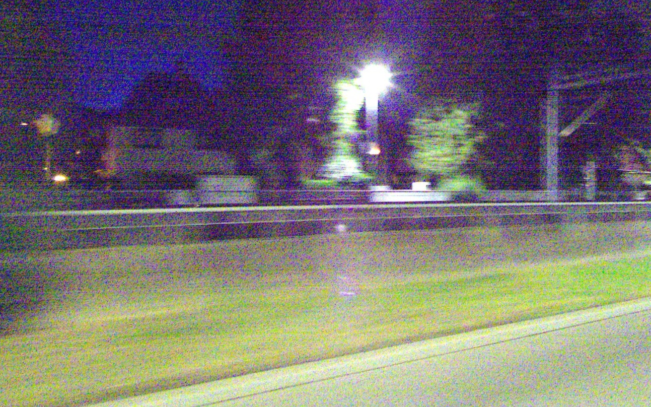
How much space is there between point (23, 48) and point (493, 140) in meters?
25.7

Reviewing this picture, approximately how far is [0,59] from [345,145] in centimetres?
2046

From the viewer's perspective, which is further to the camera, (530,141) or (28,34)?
(530,141)

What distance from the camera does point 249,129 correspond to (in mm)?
22307

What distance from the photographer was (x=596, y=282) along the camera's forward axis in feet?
21.0

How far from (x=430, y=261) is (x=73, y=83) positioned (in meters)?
10.5

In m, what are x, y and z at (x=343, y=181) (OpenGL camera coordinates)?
(0.93, 1.04, -24.34)

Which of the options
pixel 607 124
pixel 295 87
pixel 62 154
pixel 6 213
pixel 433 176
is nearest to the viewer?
pixel 6 213

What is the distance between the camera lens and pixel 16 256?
450cm

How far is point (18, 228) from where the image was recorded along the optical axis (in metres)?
4.28

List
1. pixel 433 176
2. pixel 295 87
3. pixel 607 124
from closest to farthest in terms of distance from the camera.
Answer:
pixel 295 87, pixel 433 176, pixel 607 124

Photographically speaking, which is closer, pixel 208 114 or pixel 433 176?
pixel 433 176

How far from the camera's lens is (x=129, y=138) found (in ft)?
113

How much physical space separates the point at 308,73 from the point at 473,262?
48.2ft

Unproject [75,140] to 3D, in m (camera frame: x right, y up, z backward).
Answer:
(-6.09, 1.50, -12.53)

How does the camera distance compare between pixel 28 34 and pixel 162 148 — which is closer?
pixel 28 34

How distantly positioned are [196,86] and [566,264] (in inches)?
1391

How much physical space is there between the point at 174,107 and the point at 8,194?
33.9 m

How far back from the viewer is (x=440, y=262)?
6.68 meters

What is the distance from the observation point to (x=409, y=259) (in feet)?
21.0

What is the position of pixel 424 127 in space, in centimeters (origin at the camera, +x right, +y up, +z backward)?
(559, 411, -2732)

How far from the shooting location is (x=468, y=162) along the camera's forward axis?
26404 mm

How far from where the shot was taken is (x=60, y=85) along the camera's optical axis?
1206 centimetres
